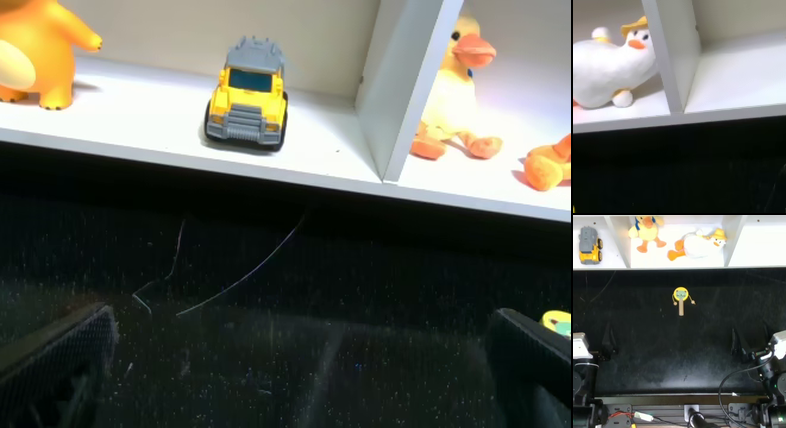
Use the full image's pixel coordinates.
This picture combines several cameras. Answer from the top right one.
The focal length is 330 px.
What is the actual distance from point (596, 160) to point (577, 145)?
65mm

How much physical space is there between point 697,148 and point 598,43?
6.83 inches

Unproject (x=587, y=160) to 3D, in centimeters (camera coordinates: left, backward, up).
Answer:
(12.6, -44.0, -7.5)

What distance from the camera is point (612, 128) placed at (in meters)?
0.344

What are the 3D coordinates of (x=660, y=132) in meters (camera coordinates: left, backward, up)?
(0.028, -0.464, -0.037)

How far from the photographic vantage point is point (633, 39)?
344mm

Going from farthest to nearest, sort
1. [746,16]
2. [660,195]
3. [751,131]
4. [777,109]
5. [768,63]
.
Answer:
[746,16], [751,131], [768,63], [660,195], [777,109]

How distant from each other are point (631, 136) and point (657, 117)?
0.154 metres

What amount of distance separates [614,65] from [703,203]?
16.6cm

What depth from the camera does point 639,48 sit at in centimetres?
33.9

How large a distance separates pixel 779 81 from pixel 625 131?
0.237 metres

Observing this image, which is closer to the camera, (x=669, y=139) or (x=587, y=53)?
(x=587, y=53)

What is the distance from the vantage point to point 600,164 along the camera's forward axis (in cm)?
42.6

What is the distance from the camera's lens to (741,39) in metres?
0.469

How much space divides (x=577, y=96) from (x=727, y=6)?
240mm

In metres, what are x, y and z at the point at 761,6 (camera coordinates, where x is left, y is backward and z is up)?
(-0.106, -0.459, 0.132)

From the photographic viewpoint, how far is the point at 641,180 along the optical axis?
1.255ft

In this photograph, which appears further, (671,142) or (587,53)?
(671,142)

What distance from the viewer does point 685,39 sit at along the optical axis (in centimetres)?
37.4

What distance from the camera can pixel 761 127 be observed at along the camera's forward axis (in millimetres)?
429

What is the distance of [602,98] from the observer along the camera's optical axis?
0.359m

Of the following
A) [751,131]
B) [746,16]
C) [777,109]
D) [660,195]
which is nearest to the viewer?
[777,109]
